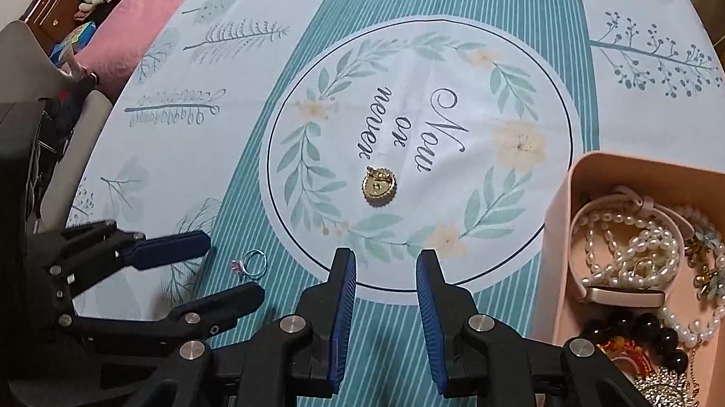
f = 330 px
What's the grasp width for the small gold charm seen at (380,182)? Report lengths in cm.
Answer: ~2.0 centimeters
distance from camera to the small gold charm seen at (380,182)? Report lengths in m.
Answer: ~0.188 meters
